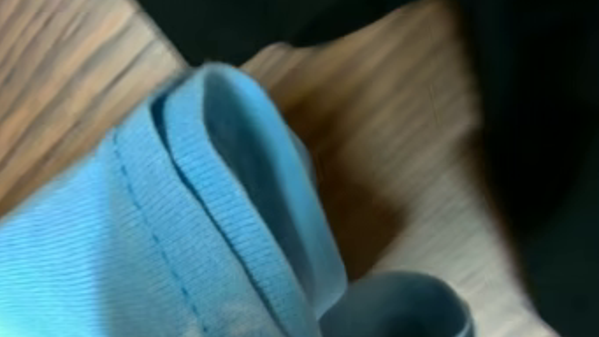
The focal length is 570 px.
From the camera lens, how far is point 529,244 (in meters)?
0.181

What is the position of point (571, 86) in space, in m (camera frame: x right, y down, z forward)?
(0.073, -0.022, 0.161)

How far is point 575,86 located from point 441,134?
3.6 centimetres

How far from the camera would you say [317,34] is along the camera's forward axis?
0.159 metres

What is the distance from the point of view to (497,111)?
0.167 metres

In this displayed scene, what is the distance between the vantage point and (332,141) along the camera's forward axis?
17.5 centimetres

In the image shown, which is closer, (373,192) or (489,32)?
(489,32)

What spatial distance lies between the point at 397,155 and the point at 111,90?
0.293 ft

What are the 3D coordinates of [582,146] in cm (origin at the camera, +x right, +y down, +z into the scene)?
(8.0, -0.6, 16.9)

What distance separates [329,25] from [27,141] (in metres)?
0.102

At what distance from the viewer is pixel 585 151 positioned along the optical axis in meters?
0.169

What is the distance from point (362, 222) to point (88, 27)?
10.2 centimetres

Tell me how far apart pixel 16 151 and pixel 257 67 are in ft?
0.274

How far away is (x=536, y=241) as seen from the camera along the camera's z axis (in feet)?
0.590

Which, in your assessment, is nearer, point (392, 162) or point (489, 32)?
point (489, 32)

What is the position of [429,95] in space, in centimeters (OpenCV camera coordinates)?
(3.7, -2.1, 17.0)

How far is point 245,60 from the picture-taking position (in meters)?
0.167

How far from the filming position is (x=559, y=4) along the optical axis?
0.497 feet

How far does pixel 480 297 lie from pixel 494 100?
0.215ft

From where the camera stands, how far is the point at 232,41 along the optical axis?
0.538ft
